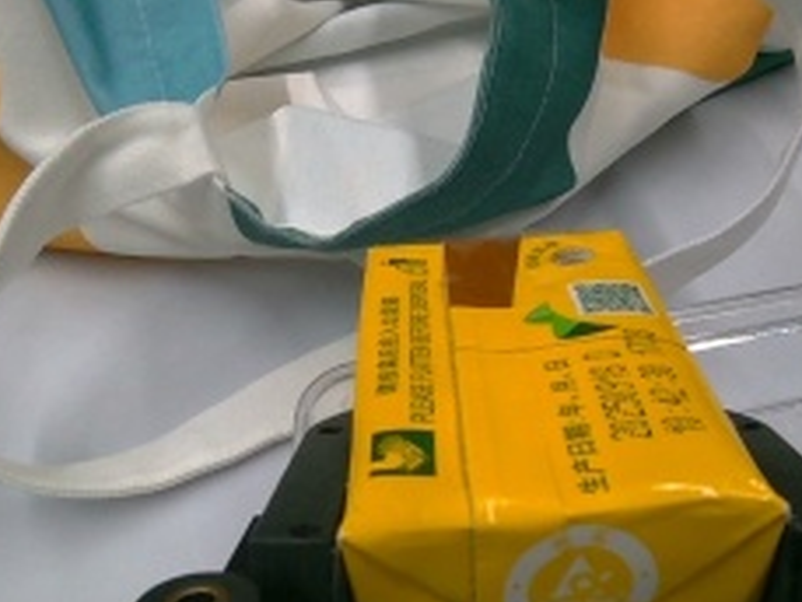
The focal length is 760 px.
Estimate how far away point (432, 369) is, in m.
0.081
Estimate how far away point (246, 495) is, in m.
0.219
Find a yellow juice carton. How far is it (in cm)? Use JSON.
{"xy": [558, 530], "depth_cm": 6.5}
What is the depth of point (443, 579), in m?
0.067
